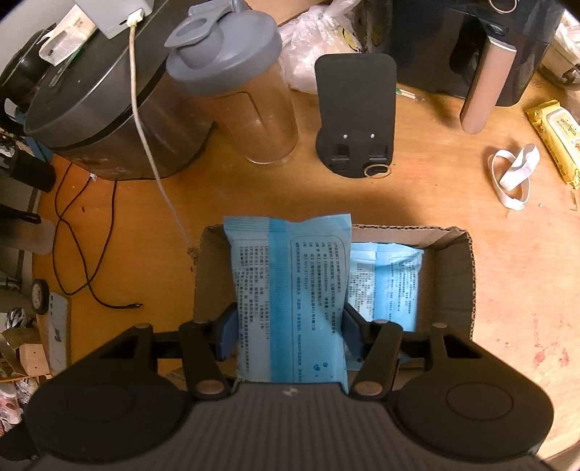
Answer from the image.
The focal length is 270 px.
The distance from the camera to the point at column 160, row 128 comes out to 0.23 m.
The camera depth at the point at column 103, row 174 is 0.29 m.
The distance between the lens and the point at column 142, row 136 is 0.19 m.
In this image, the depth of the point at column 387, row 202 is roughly 0.28 m.
